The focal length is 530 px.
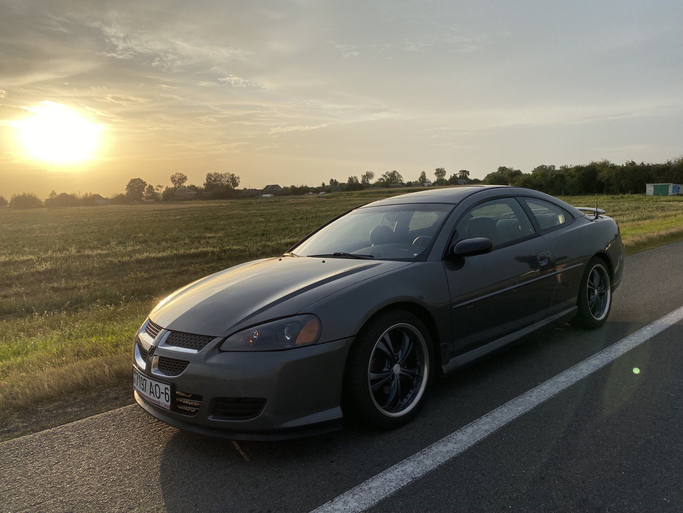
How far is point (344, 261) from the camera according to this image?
145 inches

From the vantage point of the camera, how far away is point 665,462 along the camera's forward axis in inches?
101

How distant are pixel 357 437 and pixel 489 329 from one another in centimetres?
130

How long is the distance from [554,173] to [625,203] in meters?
35.8

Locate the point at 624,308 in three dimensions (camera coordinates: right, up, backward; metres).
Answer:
(3.03, -0.56, -5.66)

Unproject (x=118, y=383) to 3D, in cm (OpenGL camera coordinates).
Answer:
(-172, -98, -409)

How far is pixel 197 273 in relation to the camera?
14867 mm

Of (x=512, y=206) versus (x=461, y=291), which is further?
(x=512, y=206)

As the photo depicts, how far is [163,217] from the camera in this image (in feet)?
153

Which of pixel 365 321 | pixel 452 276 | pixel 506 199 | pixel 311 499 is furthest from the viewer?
pixel 506 199

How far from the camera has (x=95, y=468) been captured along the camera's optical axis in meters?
2.79

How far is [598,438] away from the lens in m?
2.85

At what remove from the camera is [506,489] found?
2.40m

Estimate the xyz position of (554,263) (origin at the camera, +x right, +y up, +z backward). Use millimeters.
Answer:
(1764, -55, -4387)

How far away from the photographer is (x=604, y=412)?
3156 mm

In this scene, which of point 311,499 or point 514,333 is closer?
point 311,499

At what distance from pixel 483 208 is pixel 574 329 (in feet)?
5.58

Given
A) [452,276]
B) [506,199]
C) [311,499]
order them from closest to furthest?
1. [311,499]
2. [452,276]
3. [506,199]

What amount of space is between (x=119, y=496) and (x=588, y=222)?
4.52 metres

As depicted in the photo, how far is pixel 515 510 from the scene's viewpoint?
2242mm

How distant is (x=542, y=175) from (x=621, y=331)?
7205cm

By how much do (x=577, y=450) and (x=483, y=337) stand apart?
109 cm

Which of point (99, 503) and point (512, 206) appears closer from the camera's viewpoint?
point (99, 503)
